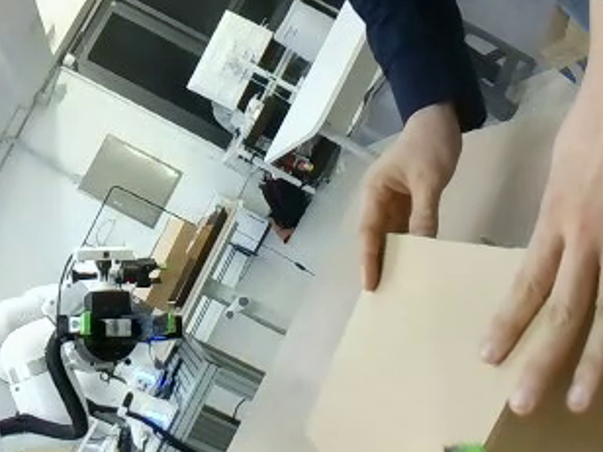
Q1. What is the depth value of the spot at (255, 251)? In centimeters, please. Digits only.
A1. 541.8

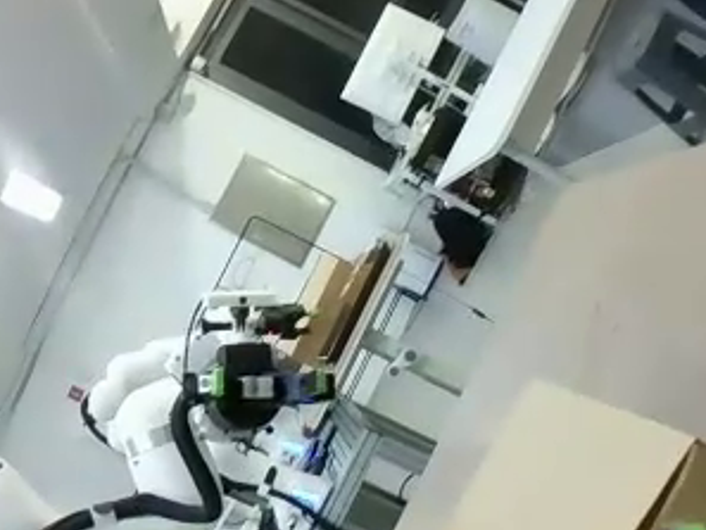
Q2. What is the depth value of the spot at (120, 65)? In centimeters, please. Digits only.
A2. 486.5

